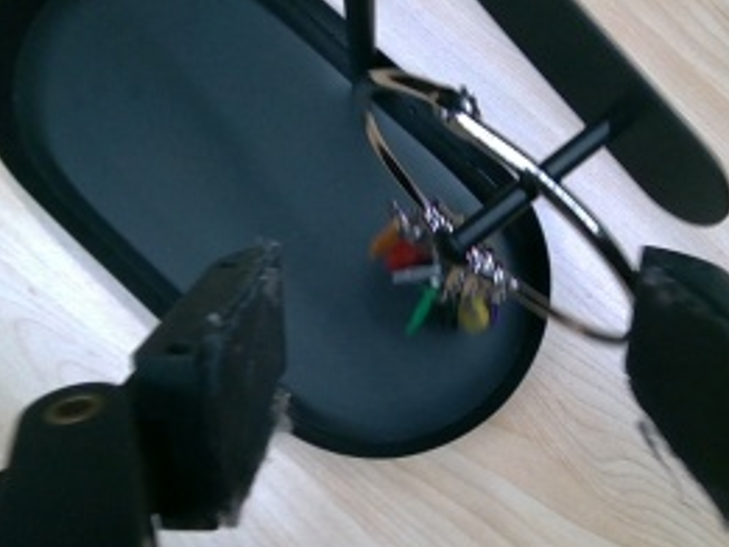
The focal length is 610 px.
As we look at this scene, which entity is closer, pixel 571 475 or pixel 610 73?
pixel 610 73

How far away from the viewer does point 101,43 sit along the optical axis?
31.2cm

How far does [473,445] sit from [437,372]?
0.128 feet

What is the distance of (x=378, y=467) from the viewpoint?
0.956ft

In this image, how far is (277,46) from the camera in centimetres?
30.8

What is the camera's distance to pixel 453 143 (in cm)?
29.4

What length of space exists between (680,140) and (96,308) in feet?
0.902

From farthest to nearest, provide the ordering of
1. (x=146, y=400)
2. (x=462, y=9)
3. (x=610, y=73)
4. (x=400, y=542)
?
(x=462, y=9) → (x=400, y=542) → (x=610, y=73) → (x=146, y=400)

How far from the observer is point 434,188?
0.300 meters

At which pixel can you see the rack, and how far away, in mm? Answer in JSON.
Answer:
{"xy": [568, 71], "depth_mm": 113}

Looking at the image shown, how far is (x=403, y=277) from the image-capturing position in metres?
0.298

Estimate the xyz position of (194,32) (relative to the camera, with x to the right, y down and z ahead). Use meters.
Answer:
(-0.085, -0.122, 0.311)

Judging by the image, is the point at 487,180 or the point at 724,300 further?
the point at 487,180

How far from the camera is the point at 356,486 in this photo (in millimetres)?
291

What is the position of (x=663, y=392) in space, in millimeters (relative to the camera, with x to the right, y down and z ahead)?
(44, 17, 86)

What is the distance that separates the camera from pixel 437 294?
0.968 feet

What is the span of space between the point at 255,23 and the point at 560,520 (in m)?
0.288

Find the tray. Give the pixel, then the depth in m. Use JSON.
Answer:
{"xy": [166, 113], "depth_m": 0.309}

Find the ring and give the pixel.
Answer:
(484,196)

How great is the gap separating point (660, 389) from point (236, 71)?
27.4cm
